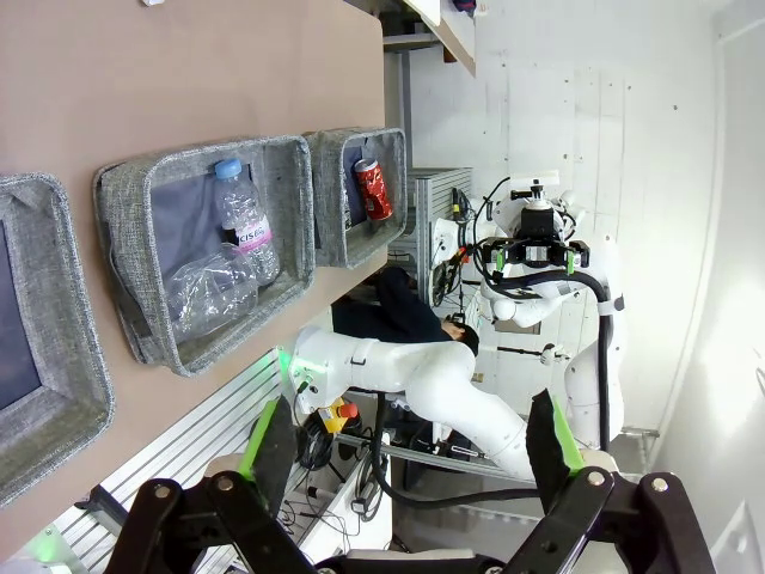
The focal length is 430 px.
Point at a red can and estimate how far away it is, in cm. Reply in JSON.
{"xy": [367, 170], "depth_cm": 82.9}
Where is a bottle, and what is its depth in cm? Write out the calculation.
Position in the image: (240, 206)
Endpoints: (223, 229), (266, 216)
Apparent size = √((266 − 223)² + (229 − 216)²) = 45 px
True size ≈ 5.6 cm
Depth = focal length × true size ÷ apparent size = 430 × 5.6 ÷ 45 = 53.5 cm
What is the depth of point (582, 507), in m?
0.081
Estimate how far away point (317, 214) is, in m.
0.685
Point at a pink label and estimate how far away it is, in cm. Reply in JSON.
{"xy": [256, 233], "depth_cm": 52.3}
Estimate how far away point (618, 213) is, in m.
3.072
